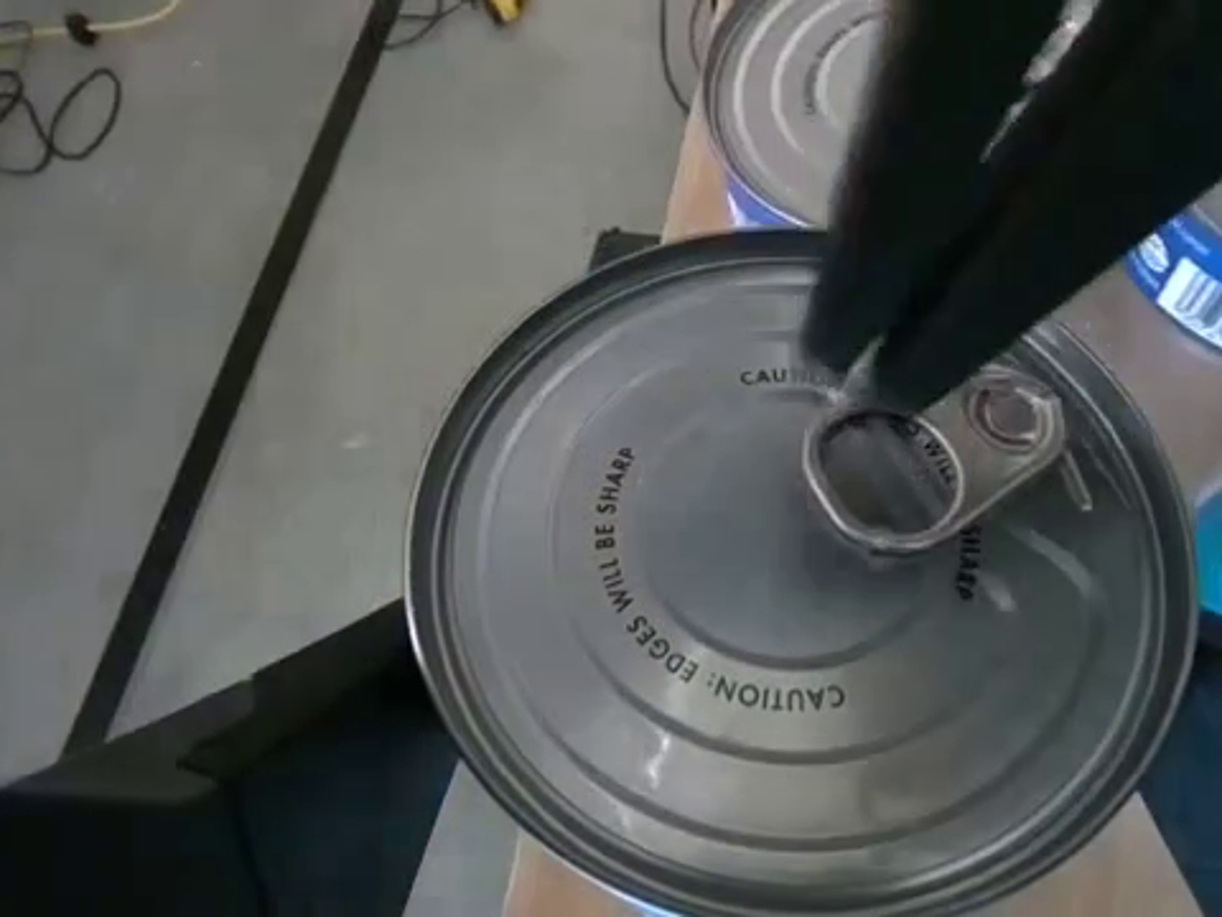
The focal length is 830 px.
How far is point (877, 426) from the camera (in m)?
0.09
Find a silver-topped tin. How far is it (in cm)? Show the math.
Location: (810, 551)
Endpoints: (408, 573), (1190, 573)
Size in pixels = 1190 - 408 = 782 px
Physical size ≈ 8.0 cm
Depth = focal length * physical size / size in pixels = 830 * 8.0 / 782 = 8.5 cm
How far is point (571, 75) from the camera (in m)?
1.49
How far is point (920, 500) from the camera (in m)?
0.08
